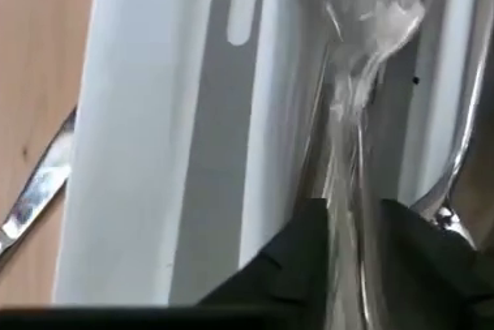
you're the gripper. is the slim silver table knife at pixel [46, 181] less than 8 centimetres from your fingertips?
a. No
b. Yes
a. No
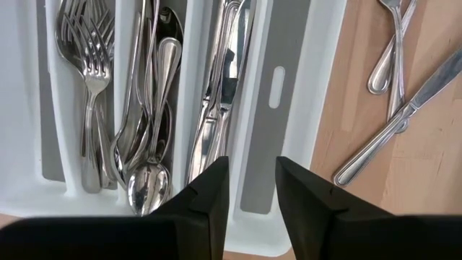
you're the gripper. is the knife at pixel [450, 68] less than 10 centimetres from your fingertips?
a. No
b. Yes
a. No
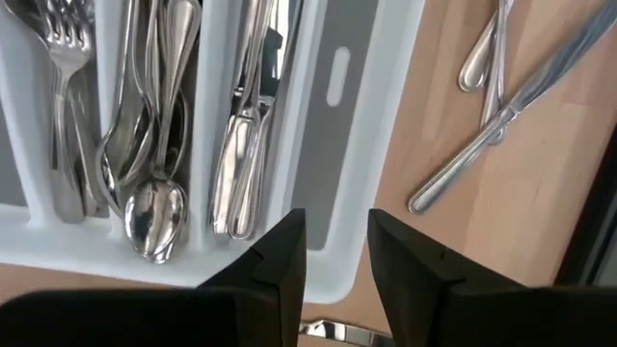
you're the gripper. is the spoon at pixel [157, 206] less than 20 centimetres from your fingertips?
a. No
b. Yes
b. Yes
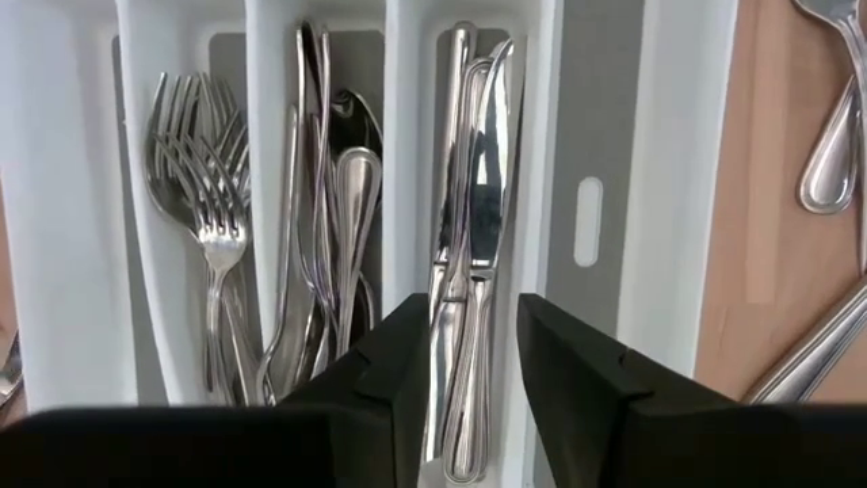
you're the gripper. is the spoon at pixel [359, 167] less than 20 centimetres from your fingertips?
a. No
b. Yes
b. Yes
